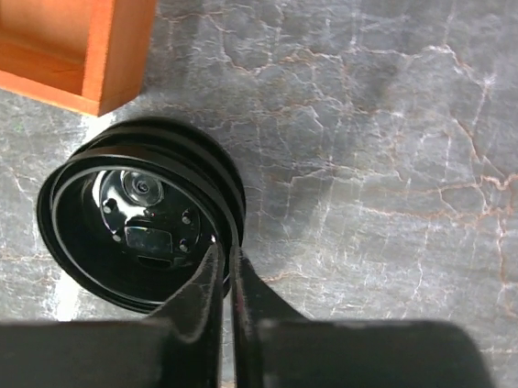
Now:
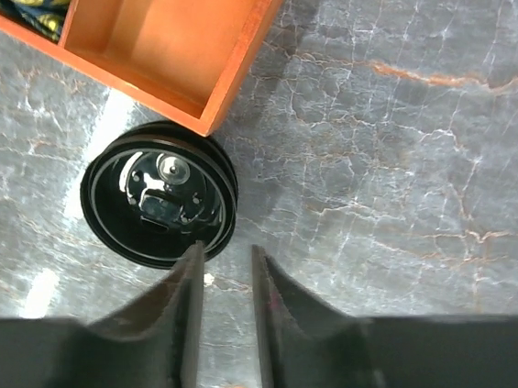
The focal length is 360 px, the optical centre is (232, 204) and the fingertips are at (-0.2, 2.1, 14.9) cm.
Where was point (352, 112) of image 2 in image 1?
[306, 44]
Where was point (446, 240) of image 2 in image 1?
[457, 193]
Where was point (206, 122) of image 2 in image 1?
[92, 98]
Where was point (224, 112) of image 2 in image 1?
[132, 76]
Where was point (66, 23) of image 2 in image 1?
out of view
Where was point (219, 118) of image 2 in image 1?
[119, 87]
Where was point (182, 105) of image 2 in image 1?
[62, 81]
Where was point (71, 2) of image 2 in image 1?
out of view
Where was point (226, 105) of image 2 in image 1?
[134, 67]
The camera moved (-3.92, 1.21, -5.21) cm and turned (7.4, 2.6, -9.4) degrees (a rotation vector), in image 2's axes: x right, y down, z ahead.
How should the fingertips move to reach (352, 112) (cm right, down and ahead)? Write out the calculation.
Match in image 1: (306, 44)
Lens distortion: small
With the camera's turn undone = (306, 44) rotated by (-7.4, -2.6, 9.4) degrees = (306, 110)
Parallax in x = 306 − 352 = -46 px
Pixels from centre = 306 − 232 = 74 px
Depth = (focal length × move right − pixels from centre × move ahead) ÷ parallax = (360 × (-3.92) − 74 × (-5.21)) ÷ (-46) = (-1411.2 − (-385.54)) ÷ (-46) = -1025.66 ÷ (-46) = 22.3 cm
Right of the camera = (x − centre x) × depth ÷ focal length = (352 − 232) × 22.3 ÷ 360 = 7.4 cm
Down from the camera = (y − centre y) × depth ÷ focal length = (112 − 204) × 22.3 ÷ 360 = -5.7 cm
From the fingertips = (right, down, depth) − fingertips = (7.4, -5.7, 22.3) − (-0.2, 2.1, 14.9) = (7.6, -7.8, 7.4) cm
Would the fingertips close on that exact spot? no
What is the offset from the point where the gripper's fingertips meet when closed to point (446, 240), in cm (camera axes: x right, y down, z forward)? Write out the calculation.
Match in image 1: (457, 193)
Lens distortion: small
With the camera's turn undone = (457, 193) rotated by (-7.4, -2.6, 9.4) degrees = (432, 274)
Parallax in y = 274 − 240 = 34 px
Pixels from centre = 274 − 204 = 70 px
Depth = (focal length × move down − pixels from centre × move ahead) ÷ parallax = (360 × 1.21 − 70 × (-5.21)) ÷ 34 = (435.6 − (-364.7)) ÷ 34 = 800.3 ÷ 34 = 23.5 cm
Right of the camera ≈ 14.2 cm
Down from the camera ≈ 2.4 cm
From the fingertips = (right, down, depth) − fingertips = (14.2, 2.4, 23.5) − (-0.2, 2.1, 14.9) = (14.4, 0.3, 8.6) cm
Would the fingertips close on that exact spot? no
